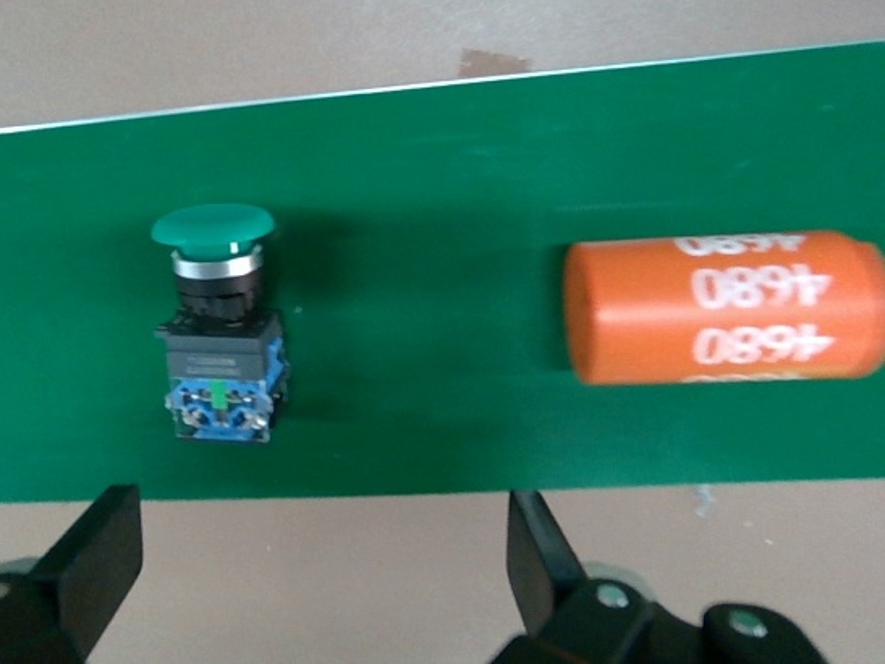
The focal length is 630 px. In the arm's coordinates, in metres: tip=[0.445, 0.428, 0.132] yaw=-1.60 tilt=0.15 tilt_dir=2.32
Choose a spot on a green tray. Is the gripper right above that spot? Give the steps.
Green tray: at (13, 279)
Where the gripper would land: (359, 401)
Gap right in the picture ≈ -0.126 m
Gap up in the picture ≈ 0.044 m
Picture right, in the arm's axes = (cos(yaw), sin(yaw)) = (cos(-1.60), sin(-1.60)) = (-0.029, -1.000)
Picture up, in the arm's axes = (-sin(yaw), cos(yaw)) = (1.000, -0.029)
Move = gap right × picture right + gap up × picture up = -0.126 × (-0.029, -1.000) + 0.044 × (1.000, -0.029) = (0.048, 0.125) m
Goal = tip + move = (0.445, 0.428) + (0.048, 0.125) = (0.493, 0.553) m
Distance to move = √(0.048² + 0.125²) = 0.134 m
Lined up (within 0.02 m)? 0.134 ≥ 0.02, so no
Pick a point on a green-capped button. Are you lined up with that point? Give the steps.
Green-capped button: at (207, 234)
Where the gripper would land: (359, 401)
Gap right in the picture ≈ -0.043 m
Gap up in the picture ≈ 0.066 m
Picture right, in the arm's axes = (cos(yaw), sin(yaw)) = (cos(-1.60), sin(-1.60)) = (-0.029, -1.000)
Picture up, in the arm's axes = (-sin(yaw), cos(yaw)) = (1.000, -0.029)
Move = gap right × picture right + gap up × picture up = -0.043 × (-0.029, -1.000) + 0.066 × (1.000, -0.029) = (0.067, 0.041) m
Goal = tip + move = (0.445, 0.428) + (0.067, 0.041) = (0.512, 0.469) m
Distance to move = √(0.067² + 0.041²) = 0.079 m
Lined up (within 0.02 m)? 0.079 ≥ 0.02, so no
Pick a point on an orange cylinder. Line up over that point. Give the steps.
Orange cylinder: at (779, 306)
Where the gripper would land: (359, 401)
Gap right in the picture ≈ 0.122 m
Gap up in the picture ≈ 0.048 m
Picture right, in the arm's axes = (cos(yaw), sin(yaw)) = (cos(-1.60), sin(-1.60)) = (-0.029, -1.000)
Picture up, in the arm's axes = (-sin(yaw), cos(yaw)) = (1.000, -0.029)
Move = gap right × picture right + gap up × picture up = 0.122 × (-0.029, -1.000) + 0.048 × (1.000, -0.029) = (0.044, -0.123) m
Goal = tip + move = (0.445, 0.428) + (0.044, -0.123) = (0.489, 0.305) m
Distance to move = √(0.044² + (-0.123)²) = 0.131 m
Already lined up (within 0.02 m)? 0.131 ≥ 0.02, so no
